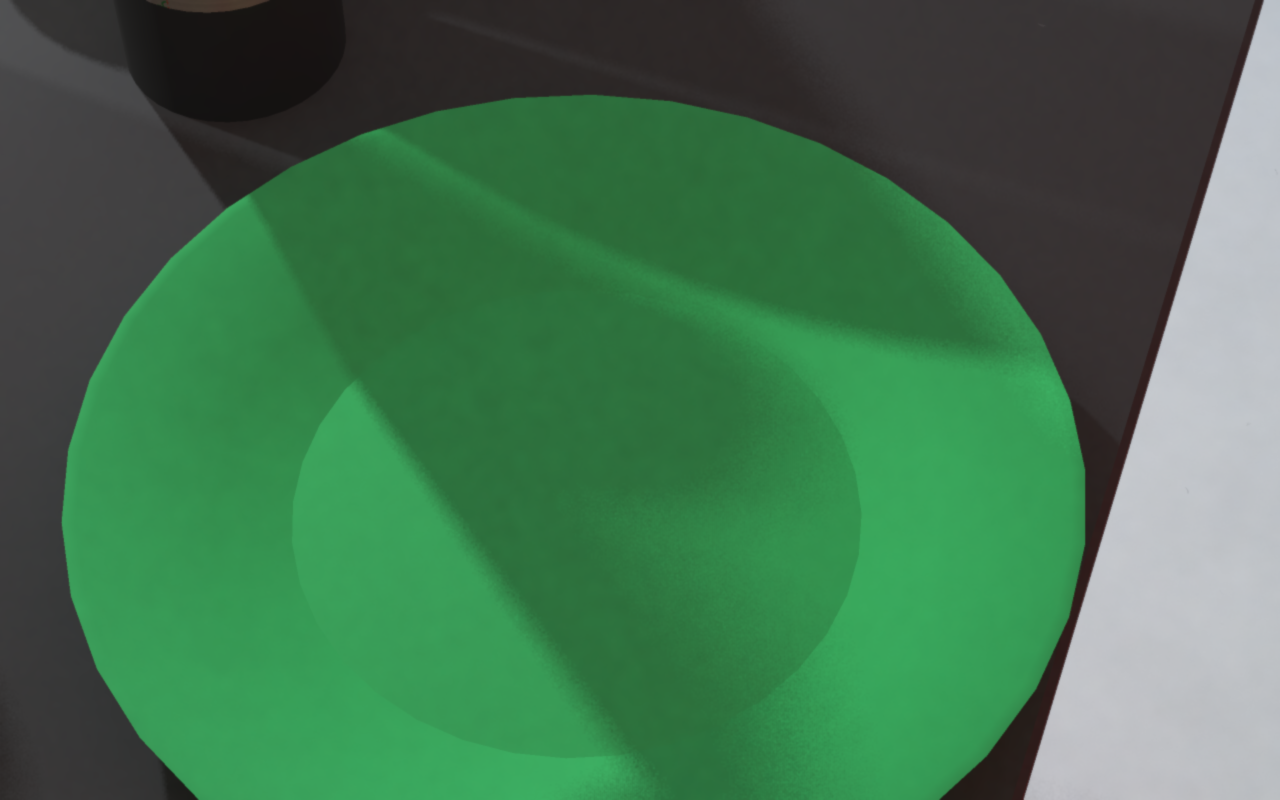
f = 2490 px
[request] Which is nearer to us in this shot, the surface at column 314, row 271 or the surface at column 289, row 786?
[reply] the surface at column 289, row 786
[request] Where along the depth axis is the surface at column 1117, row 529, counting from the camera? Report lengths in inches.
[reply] 51.9 in
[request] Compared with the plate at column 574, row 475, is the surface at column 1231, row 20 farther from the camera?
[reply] yep
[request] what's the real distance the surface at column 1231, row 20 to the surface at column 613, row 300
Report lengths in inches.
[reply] 7.9 in
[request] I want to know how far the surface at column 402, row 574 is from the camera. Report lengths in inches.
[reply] 22.4 in
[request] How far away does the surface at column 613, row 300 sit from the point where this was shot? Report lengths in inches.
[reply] 24.4 in
